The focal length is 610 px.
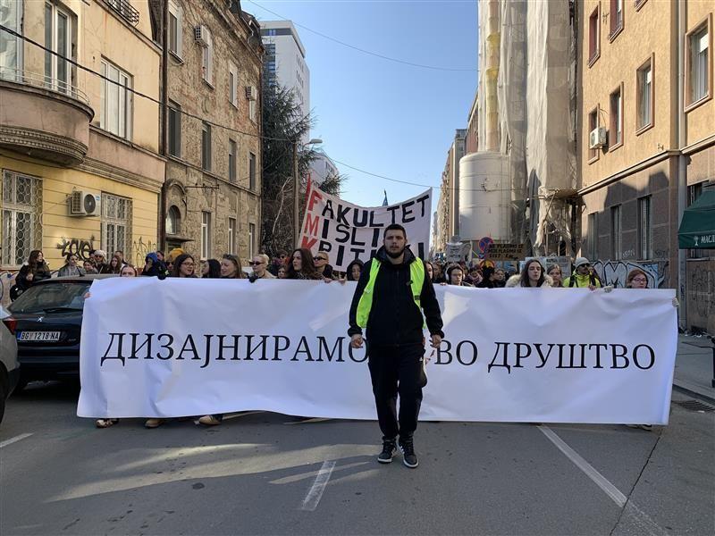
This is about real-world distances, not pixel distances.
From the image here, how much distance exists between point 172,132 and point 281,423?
18.1 meters

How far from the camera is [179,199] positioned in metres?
22.3

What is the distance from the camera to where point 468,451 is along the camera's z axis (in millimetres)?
5375

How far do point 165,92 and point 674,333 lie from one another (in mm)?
18893

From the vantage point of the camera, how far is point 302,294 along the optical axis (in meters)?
6.54

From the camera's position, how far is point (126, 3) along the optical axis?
17984 millimetres

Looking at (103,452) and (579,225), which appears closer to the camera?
(103,452)

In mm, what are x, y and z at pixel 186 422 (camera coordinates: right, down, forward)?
(-1760, 1595, 6293)

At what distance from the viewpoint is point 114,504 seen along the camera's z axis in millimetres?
4137

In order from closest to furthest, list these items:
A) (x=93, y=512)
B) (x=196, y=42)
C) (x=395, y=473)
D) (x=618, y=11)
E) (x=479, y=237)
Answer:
(x=93, y=512), (x=395, y=473), (x=618, y=11), (x=196, y=42), (x=479, y=237)

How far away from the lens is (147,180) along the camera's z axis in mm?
19672

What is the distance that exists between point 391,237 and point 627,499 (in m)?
2.60

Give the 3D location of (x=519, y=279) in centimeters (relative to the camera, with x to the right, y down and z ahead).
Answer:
(212, 15, 798)

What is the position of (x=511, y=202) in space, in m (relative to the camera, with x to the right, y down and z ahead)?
(9.32, -3.97, 36.97)

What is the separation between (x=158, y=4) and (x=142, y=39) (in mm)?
1987

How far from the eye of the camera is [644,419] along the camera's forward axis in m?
6.17

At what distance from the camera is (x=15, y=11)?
12.8 metres

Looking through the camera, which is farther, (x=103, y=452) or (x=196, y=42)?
(x=196, y=42)

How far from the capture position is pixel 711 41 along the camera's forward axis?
1353cm

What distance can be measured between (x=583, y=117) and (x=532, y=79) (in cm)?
741

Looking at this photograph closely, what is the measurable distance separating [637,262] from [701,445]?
12445 mm

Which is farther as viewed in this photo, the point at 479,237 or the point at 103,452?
the point at 479,237

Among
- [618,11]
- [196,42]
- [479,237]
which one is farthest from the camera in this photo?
[479,237]
